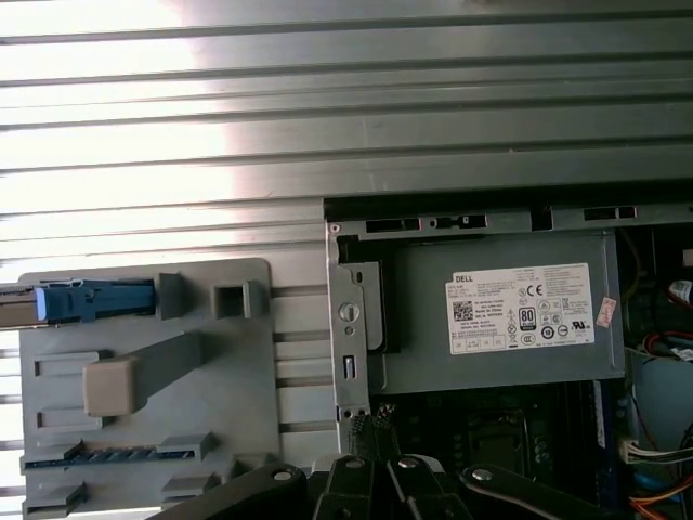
- I'm wondering how far the spot at pixel (146, 267) is from the spot at pixel (670, 437). Give it in mm.
- 462 millimeters
- Camera-wise, the spot at pixel (131, 158) or the spot at pixel (94, 371), which is closer?
- the spot at pixel (94, 371)
- I'd like the distance from the camera to the spot at pixel (233, 259). Give it in mm.
- 371 millimeters
- I need to know if the spot at pixel (127, 63) is closer than 600 millimeters to the camera. Return a boolean.
- true
- distance from camera to the spot at pixel (146, 267) (mm)?
- 370 millimeters
- What is the distance between the camera and the spot at pixel (364, 22) (mm)?
- 381 millimeters
- Quick one: depth of the spot at pixel (670, 437) (mm)?
- 348 millimeters
- Estimate the distance that separates the spot at pixel (94, 371) and the spot at pixel (364, 22). Give it in mm.
- 349 millimeters
